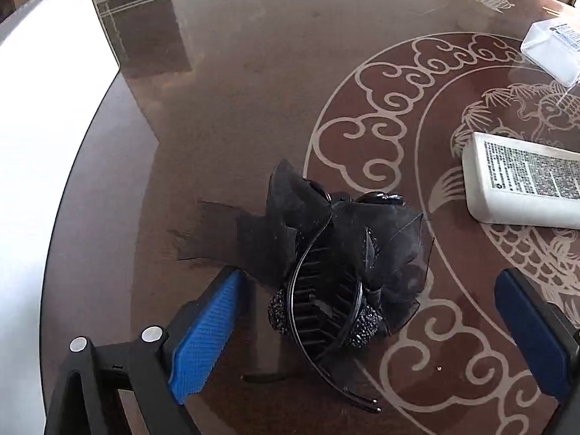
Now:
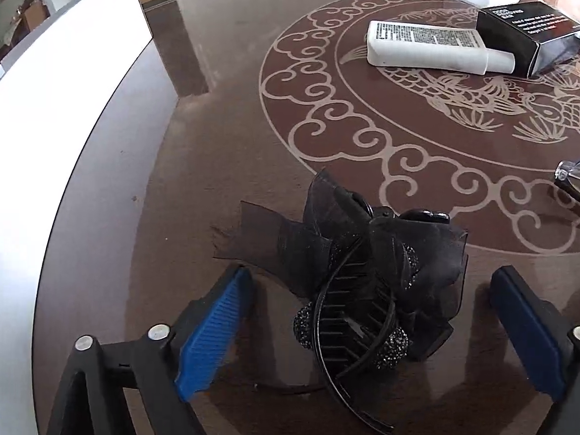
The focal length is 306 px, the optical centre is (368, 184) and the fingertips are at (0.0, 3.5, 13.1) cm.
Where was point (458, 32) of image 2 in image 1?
[573, 163]
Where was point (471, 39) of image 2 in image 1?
out of view
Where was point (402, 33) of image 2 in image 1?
[515, 169]
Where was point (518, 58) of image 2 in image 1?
out of view
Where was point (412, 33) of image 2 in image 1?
[527, 168]
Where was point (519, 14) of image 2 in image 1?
out of view
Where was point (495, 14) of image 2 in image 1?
out of view
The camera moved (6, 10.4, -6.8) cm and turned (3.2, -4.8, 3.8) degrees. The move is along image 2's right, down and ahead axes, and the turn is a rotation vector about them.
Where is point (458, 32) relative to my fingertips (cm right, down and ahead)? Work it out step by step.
Same point in image 1: (573, 163)
Lens distortion: too large to triangulate
Depth by eye ≈ 20.6 cm
Right of the camera ≈ 6.9 cm
Down from the camera ≈ -11.6 cm
Offset = (right, down, depth) − fingertips = (6.9, -11.6, 20.6) − (0.0, 3.5, 13.1) = (6.9, -15.1, 7.5) cm
Would the fingertips close on that exact spot? no
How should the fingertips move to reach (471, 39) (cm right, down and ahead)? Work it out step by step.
Same point in image 1: out of view, so can't triangulate
Depth by eye ≈ 19.8 cm
Right of the camera ≈ 7.6 cm
Down from the camera ≈ -10.7 cm
Offset = (right, down, depth) − fingertips = (7.6, -10.7, 19.8) − (0.0, 3.5, 13.1) = (7.6, -14.2, 6.7) cm
Would the fingertips close on that exact spot? no
